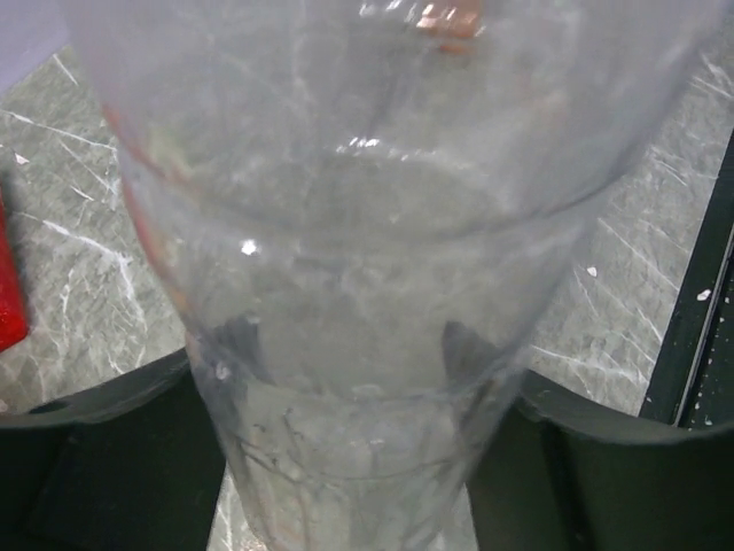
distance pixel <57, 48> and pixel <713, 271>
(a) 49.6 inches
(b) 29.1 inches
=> b
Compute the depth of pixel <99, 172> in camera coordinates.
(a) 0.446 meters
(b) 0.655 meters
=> a
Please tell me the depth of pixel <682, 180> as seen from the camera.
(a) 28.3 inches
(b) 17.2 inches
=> b
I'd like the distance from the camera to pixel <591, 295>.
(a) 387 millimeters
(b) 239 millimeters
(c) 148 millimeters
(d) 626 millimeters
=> a
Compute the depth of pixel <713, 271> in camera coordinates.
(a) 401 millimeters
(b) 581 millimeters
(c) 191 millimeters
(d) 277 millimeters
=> a
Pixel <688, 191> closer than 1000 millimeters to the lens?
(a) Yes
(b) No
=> a
